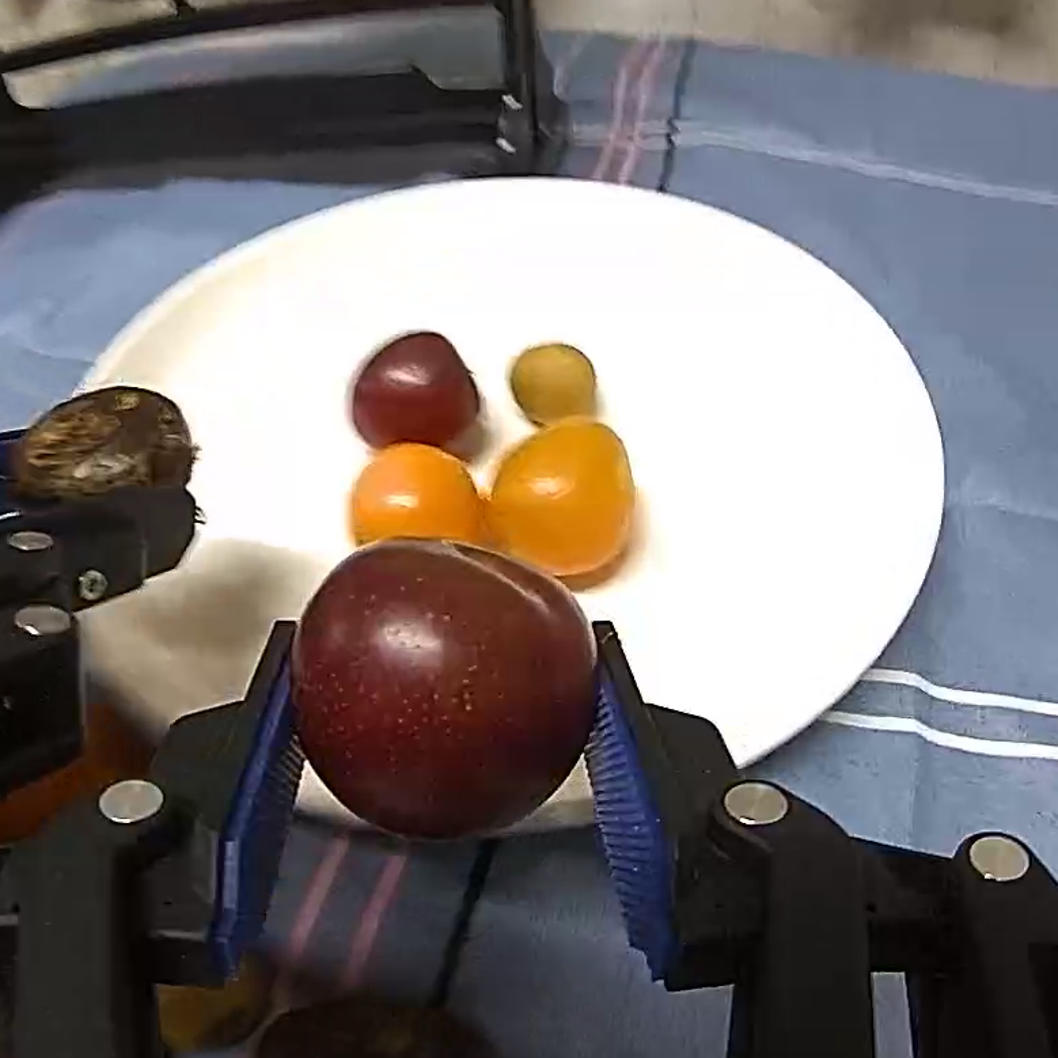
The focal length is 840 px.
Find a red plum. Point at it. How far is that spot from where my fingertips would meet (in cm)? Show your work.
Where the fingertips would meet: at (453, 663), depth ≈ 12.9 cm
Red plum: at (443, 685), depth ≈ 9.1 cm
Ahead = object depth - fingertip depth = 9.1 - 12.9 = -3.8 cm
Right of the fingertips ≈ -0.1 cm
Down from the fingertips ≈ -0.8 cm
Straight-line distance = √(ahead² + right² + down²) = √((-3.8)² + (-0.1)² + (-0.8)²) = 3.9 cm
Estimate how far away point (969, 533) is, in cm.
21.0
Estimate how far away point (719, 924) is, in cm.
6.2
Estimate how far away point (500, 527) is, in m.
0.20
